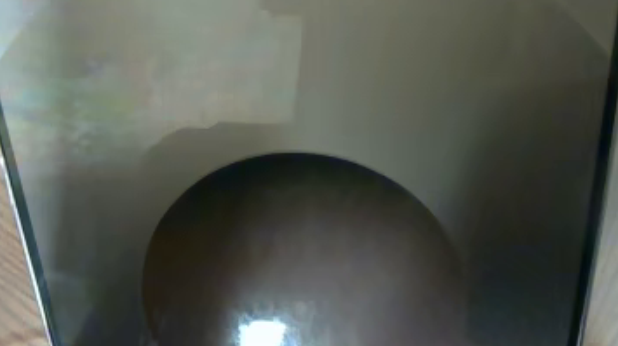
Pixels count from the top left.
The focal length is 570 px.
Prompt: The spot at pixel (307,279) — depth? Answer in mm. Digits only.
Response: 81

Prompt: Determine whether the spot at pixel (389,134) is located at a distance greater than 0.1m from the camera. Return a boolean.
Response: false

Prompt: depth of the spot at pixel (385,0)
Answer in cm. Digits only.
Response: 7

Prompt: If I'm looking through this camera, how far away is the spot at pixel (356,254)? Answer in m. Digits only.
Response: 0.08

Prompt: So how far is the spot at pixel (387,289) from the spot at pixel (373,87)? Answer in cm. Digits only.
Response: 3

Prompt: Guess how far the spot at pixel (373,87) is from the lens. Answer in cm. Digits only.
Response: 7

